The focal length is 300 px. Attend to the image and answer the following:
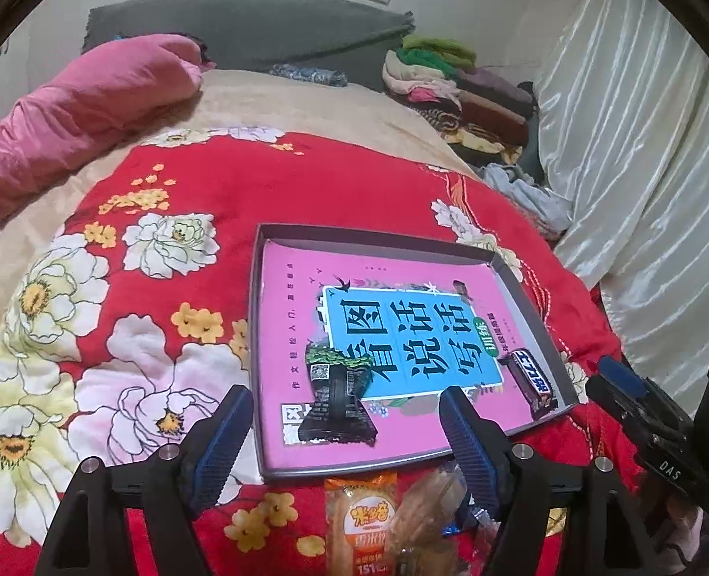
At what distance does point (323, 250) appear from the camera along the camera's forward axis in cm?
31.8

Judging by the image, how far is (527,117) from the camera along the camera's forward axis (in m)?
1.494

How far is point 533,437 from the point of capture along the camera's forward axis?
222mm

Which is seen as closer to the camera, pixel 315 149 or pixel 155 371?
pixel 155 371

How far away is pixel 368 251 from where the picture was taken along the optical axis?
13.13 inches

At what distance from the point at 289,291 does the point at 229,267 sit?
0.203 ft

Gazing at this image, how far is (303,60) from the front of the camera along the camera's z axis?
145.7cm

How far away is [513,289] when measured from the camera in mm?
348

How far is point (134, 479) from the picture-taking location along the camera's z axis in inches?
2.12

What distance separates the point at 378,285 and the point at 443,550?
244mm

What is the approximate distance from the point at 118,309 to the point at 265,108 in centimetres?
76.0

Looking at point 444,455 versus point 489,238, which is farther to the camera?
point 489,238

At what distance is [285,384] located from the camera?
0.209 metres

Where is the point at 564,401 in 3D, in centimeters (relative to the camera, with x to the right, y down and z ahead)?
(22.5, 11.6, 24.9)

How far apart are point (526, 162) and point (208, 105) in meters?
1.714

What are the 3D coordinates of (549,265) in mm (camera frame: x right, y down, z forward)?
(349, -47, 461)

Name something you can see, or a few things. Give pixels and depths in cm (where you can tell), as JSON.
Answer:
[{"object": "shallow grey box lid", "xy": [256, 347]}, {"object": "black-green snack packet", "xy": [338, 401], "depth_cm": 18.5}, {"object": "orange rice-cracker pack", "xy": [360, 538], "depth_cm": 12.6}, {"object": "clear-wrapped snack", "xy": [429, 529]}, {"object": "white curtain", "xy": [650, 170]}, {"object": "pink quilt", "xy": [61, 136]}]

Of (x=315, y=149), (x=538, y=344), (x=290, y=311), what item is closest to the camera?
(x=290, y=311)
